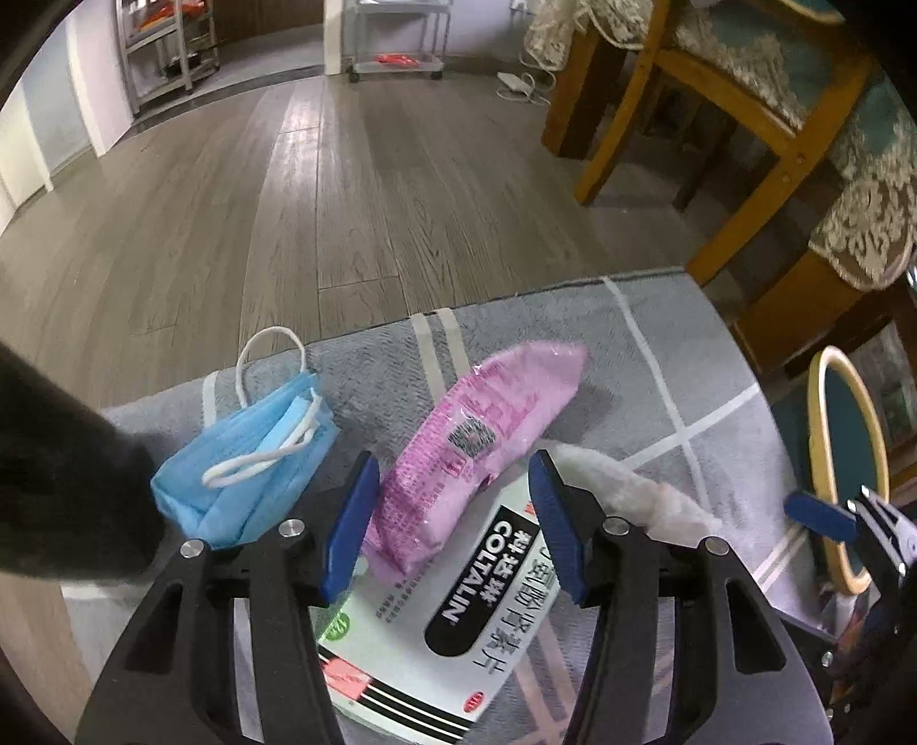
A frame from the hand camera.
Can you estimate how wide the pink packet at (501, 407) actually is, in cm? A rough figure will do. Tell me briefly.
In reality, the pink packet at (501, 407) is 3 cm wide.
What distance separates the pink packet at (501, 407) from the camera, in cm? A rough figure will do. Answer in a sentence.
From the viewpoint of this photo, the pink packet at (501, 407) is 13 cm away.
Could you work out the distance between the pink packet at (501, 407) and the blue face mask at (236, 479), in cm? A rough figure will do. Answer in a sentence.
Measured point to point, the pink packet at (501, 407) and the blue face mask at (236, 479) are 10 cm apart.
